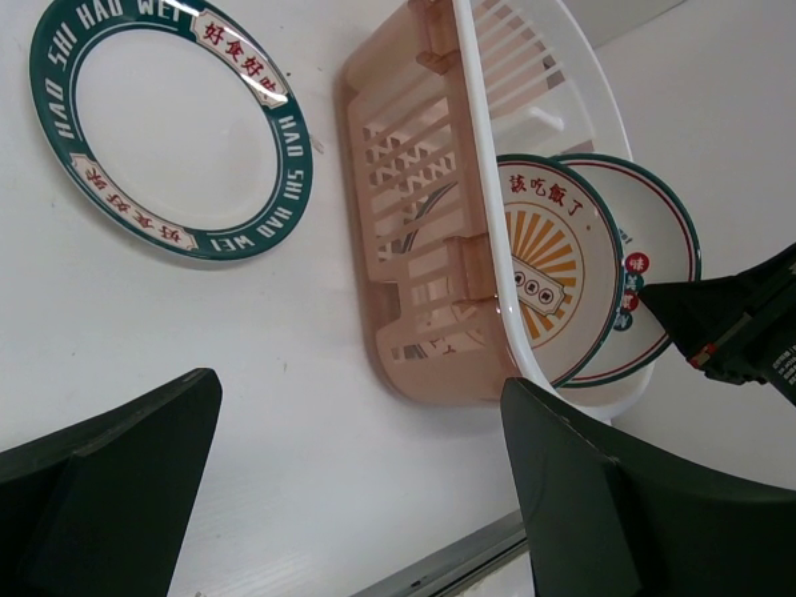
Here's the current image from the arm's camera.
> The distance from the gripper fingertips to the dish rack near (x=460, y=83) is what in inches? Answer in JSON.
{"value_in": 11.4}
